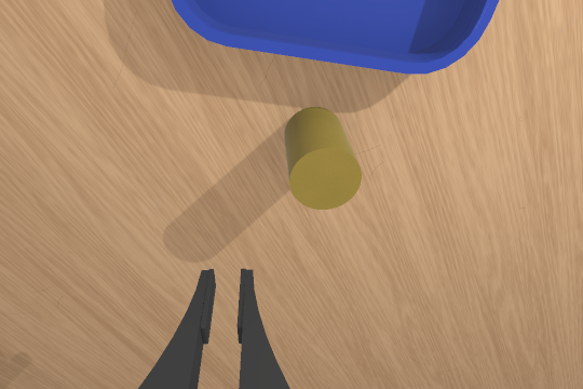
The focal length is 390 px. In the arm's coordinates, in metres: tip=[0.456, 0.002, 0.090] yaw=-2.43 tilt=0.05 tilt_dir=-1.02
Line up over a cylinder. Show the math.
Cylinder: at (320, 160)
Where the gripper would land: (240, 157)
Error right in the picture ≈ 0.039 m
Error up in the picture ≈ 0.026 m
Picture right, in the arm's axes = (cos(yaw), sin(yaw)) = (cos(-2.43), sin(-2.43)) = (-0.757, -0.653)
Picture up, in the arm's axes = (-sin(yaw), cos(yaw)) = (0.653, -0.757)
Move = error right × picture right + error up × picture up = 0.039 × (-0.757, -0.653) + 0.026 × (0.653, -0.757) = (-0.013, -0.045) m
Goal = tip + move = (0.456, 0.002) + (-0.013, -0.045) = (0.443, -0.043) m
Distance to move = √((-0.013)² + (-0.045)²) = 0.047 m
Already lined up (within 0.02 m)? 0.047 ≥ 0.02, so no
